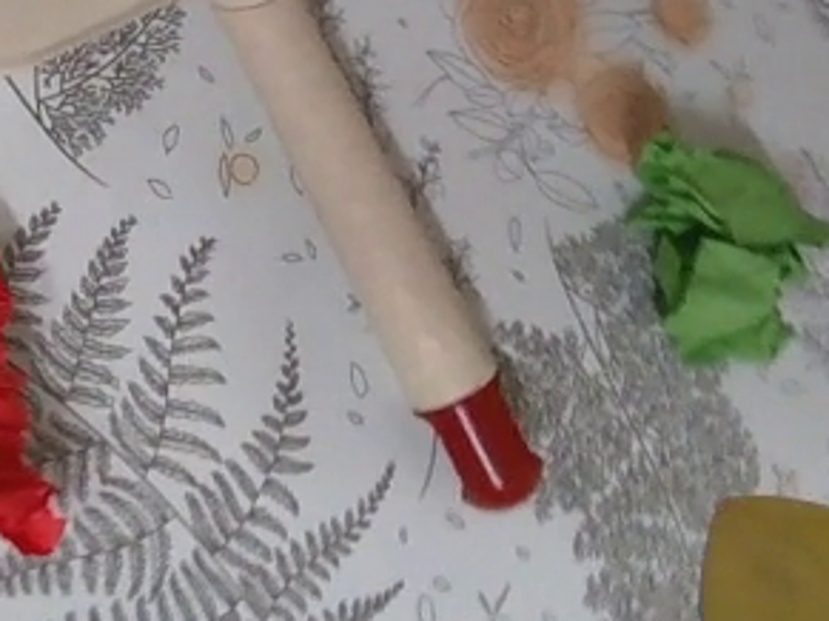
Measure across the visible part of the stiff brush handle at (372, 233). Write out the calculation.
True size ≈ 2.1 cm
Edge pixels: (337, 251), (414, 213)
Size in the image = √((414 - 337)² + (251 - 213)²) = 86 px
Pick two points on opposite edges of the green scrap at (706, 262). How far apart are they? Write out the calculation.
True size ≈ 5.2 cm
Edge pixels: (672, 336), (754, 161)
Size in the image = √((754 - 672)² + (336 - 161)²) = 193 px
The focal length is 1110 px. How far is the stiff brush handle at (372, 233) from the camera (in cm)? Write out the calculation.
Distance from the camera = focal length · true size / size in the image = 1110 · 2.1 / 86 = 27.1 cm
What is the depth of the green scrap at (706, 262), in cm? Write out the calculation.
Distance from the camera = focal length · true size / size in the image = 1110 · 5.2 / 193 = 29.9 cm
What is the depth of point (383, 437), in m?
0.274
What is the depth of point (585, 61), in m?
0.312
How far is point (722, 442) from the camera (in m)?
0.309
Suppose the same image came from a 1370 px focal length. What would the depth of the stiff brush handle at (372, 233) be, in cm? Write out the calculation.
Distance from the camera = focal length · true size / size in the image = 1370 · 2.1 / 86 = 33.5 cm
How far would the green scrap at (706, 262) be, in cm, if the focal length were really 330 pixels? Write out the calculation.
Distance from the camera = focal length · true size / size in the image = 330 · 5.2 / 193 = 8.9 cm
